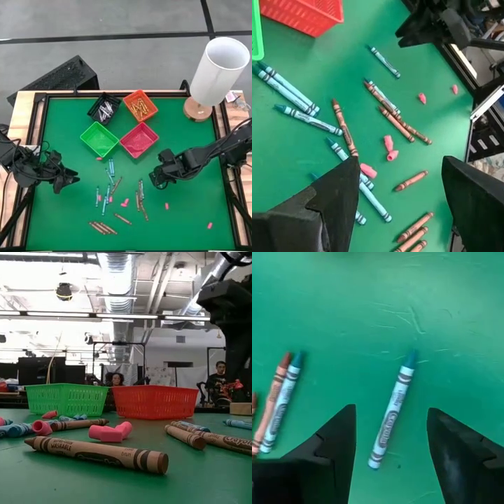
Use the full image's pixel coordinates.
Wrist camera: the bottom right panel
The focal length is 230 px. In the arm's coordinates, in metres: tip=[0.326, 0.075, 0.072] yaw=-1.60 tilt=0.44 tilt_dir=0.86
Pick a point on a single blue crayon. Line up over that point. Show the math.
Single blue crayon: pixel (392, 409)
Where the gripper would land: (412, 401)
Error right in the image ≈ -0.013 m
Error up in the image ≈ -0.006 m
Image right, in the arm's axes = (cos(yaw), sin(yaw)) = (cos(-1.60), sin(-1.60)) = (-0.029, -1.000)
Image up, in the arm's axes = (-sin(yaw), cos(yaw)) = (1.000, -0.029)
Move = error right · image right + error up · image up = -0.013 · (-0.029, -1.000) + (-0.006) · (1.000, -0.029) = (-0.006, 0.013) m
Goal = tip + move = (0.326, 0.075) + (-0.006, 0.013) = (0.320, 0.088) m
Distance to move = √((-0.006)² + 0.013²) = 0.014 m
Lined up before moving (within 0.02 m)? 0.014 < 0.02, so yes
